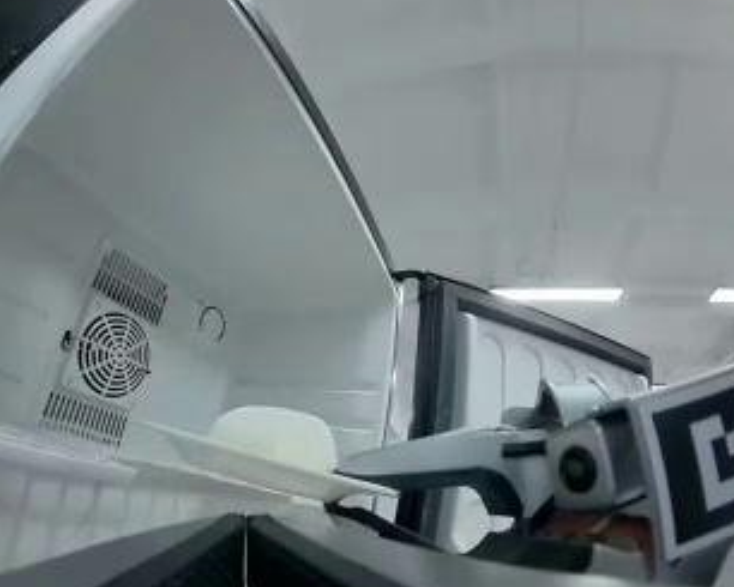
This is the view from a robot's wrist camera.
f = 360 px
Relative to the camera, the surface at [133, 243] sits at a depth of 0.306 m.
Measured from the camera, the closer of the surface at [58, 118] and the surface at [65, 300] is the surface at [58, 118].
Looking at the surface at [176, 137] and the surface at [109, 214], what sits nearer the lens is the surface at [176, 137].
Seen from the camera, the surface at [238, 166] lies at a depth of 0.260 m.
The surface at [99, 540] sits 0.222 m from the camera.
